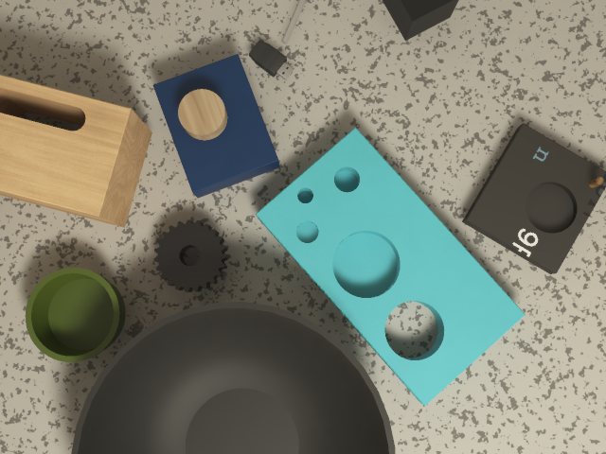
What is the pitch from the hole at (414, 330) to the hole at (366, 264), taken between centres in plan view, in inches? 1.7
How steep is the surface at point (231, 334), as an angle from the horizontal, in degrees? 52
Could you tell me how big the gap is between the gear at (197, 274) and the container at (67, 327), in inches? 0.9
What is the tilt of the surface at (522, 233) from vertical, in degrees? 90
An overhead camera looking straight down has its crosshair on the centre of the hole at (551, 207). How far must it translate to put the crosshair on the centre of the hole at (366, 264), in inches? 4.2
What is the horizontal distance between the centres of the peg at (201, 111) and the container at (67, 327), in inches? 4.9
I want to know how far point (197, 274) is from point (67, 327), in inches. 3.1
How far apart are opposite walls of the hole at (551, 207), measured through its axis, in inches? 1.1
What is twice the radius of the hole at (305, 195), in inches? 0.3
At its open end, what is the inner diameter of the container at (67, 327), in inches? 1.7
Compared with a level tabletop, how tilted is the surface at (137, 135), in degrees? 90
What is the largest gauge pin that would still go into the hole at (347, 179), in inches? 0.5
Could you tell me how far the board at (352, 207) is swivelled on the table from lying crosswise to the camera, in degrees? 49
